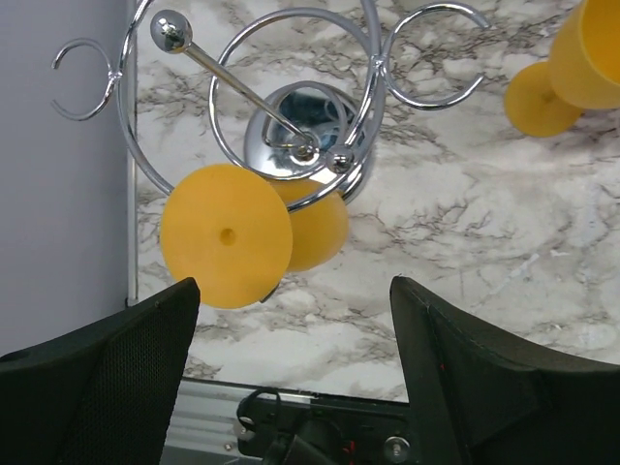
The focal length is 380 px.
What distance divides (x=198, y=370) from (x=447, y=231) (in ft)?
1.12

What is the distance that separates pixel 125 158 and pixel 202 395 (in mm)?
328

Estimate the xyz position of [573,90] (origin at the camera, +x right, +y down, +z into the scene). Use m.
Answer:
(0.185, -0.105, 0.267)

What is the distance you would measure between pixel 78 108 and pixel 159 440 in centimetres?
44.9

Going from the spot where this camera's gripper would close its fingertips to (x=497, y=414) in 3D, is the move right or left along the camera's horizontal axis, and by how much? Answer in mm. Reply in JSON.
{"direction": "right", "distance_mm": 40}

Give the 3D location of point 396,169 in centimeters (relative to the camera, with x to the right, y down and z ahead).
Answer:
(9.0, -7.5, 41.3)

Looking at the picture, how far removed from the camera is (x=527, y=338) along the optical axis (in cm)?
39.7

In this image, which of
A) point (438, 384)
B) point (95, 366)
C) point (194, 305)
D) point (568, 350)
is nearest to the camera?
point (95, 366)

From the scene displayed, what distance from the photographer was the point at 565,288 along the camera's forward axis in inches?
15.24

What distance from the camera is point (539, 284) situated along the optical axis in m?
0.39

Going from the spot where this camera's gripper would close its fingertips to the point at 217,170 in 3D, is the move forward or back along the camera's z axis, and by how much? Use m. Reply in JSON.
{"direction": "forward", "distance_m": 0.046}

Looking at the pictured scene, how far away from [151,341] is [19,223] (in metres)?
0.37

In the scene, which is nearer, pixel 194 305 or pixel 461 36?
pixel 194 305

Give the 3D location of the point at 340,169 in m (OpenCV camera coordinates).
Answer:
(0.012, -0.030, 0.169)

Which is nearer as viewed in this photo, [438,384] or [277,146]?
[438,384]

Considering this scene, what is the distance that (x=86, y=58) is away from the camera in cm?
44.4

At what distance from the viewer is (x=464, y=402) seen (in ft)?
0.26

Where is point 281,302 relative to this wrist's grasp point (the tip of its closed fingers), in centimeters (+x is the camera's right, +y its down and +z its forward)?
(-3.1, 5.8, 29.8)

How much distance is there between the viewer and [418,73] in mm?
402

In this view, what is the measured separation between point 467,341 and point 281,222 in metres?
0.12

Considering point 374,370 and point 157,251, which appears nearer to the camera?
point 374,370

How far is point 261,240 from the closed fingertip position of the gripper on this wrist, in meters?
0.05

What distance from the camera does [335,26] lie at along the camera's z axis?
0.42 meters

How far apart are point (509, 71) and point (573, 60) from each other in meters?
0.15

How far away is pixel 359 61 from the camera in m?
0.41

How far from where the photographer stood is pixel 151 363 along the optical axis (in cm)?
10.2

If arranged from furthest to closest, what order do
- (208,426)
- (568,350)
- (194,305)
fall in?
1. (208,426)
2. (568,350)
3. (194,305)
